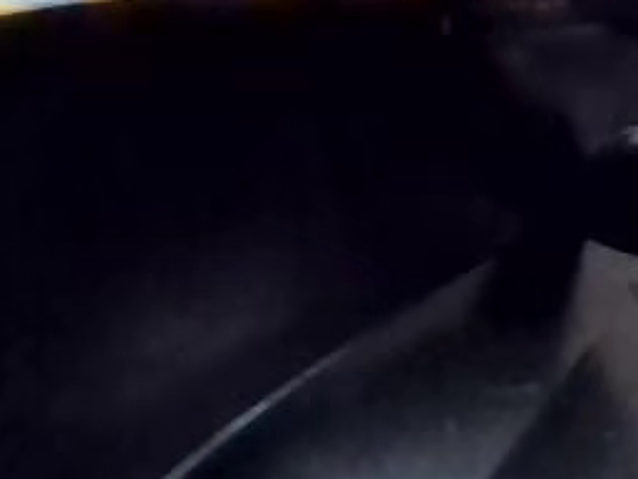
Operator: I'm trying to figure out if the surface at <336, 259> or the surface at <629, 31> is closer to the camera. Which?
Robot: the surface at <629, 31>
Operator: Measure the surface at <331, 331> to the surface at <629, 31>, straight line. Roughly is fine.
Robot: 6 cm
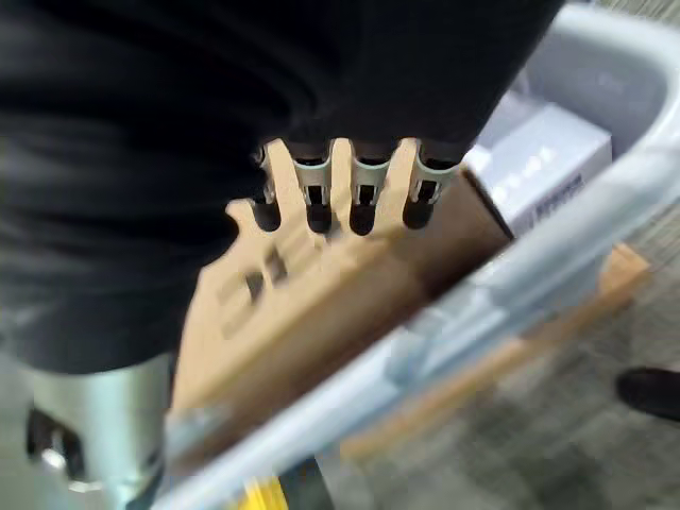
Operator: I'm trying to figure out if the surface at <177, 215> or the surface at <596, 237> is closer to the camera. Which?
Robot: the surface at <177, 215>
Operator: Measure the surface at <596, 217> to the surface at <299, 117>, straight line. Roughly is fine.
Robot: 16 cm
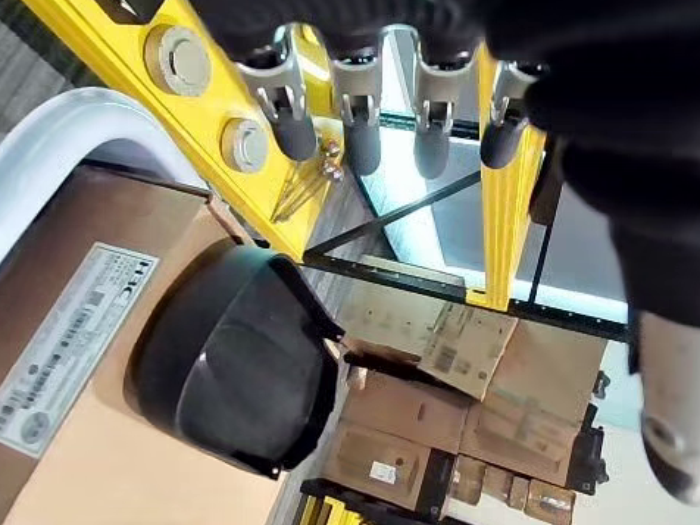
Operator: I'm trying to figure out if the surface at <241, 505> or the surface at <558, 434> is closer to the camera. Which?
Robot: the surface at <241, 505>
Operator: Measure the surface at <525, 500> to the surface at <325, 18>, straight line. Roughly is fine.
Robot: 193 cm
